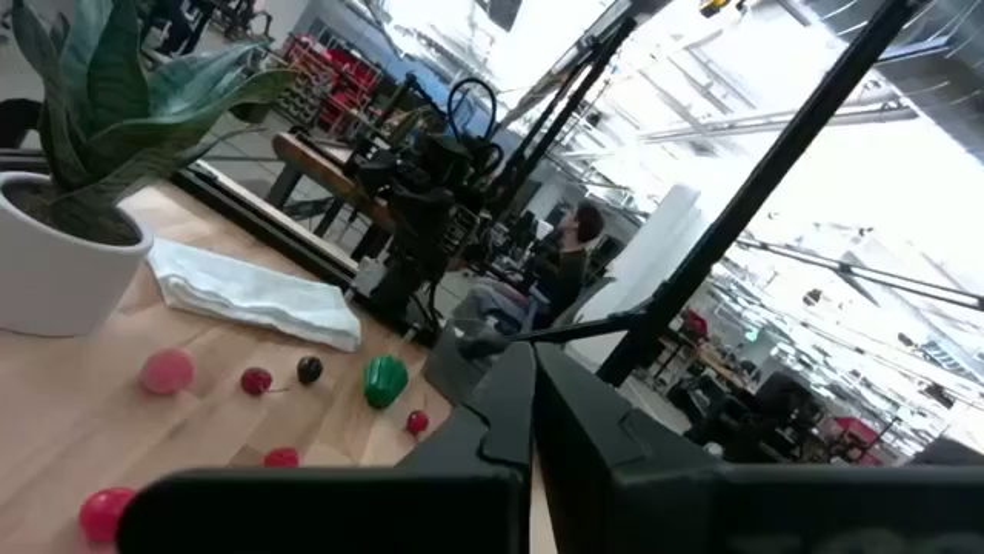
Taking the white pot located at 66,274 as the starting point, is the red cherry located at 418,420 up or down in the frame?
down

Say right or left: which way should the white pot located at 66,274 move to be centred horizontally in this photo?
right

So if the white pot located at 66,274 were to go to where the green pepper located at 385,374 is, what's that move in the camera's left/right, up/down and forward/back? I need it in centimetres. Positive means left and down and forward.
[-16.1, 10.4, 21.4]

